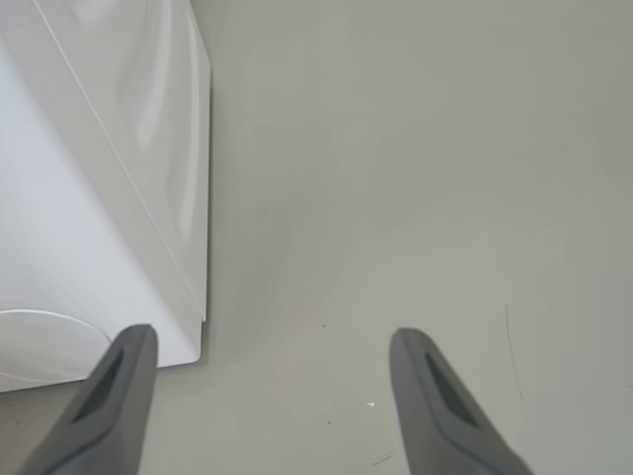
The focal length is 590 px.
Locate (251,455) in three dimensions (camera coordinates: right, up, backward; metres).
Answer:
(-0.045, -0.151, -0.404)

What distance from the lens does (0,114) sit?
0.246 metres

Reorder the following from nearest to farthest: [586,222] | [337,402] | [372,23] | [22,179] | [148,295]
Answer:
[22,179], [148,295], [337,402], [586,222], [372,23]

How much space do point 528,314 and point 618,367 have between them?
64 mm

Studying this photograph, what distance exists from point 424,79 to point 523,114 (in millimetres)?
104

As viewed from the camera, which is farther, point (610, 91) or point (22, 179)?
point (610, 91)

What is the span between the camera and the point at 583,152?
1.667 feet

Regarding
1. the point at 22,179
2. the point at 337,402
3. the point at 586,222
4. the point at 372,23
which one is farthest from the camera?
the point at 372,23

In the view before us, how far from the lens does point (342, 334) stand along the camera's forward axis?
449 millimetres

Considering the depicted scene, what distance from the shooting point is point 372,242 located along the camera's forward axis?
19.40 inches

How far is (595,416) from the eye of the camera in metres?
0.386

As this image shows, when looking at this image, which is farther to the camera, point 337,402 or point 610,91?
point 610,91

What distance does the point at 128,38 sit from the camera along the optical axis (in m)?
0.386

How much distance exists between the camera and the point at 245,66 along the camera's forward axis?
2.200 ft

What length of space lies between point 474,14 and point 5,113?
0.534 meters

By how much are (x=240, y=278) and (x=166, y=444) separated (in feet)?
0.476

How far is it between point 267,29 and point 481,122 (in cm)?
29.7

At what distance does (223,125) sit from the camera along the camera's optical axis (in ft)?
2.019

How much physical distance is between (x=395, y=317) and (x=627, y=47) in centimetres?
35.1

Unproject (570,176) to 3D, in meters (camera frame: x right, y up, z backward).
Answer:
(0.204, 0.049, -0.497)

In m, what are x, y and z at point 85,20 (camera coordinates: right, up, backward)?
(-0.128, 0.121, -0.318)

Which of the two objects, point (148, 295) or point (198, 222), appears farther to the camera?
point (198, 222)

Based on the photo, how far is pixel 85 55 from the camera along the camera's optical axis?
1.017 ft
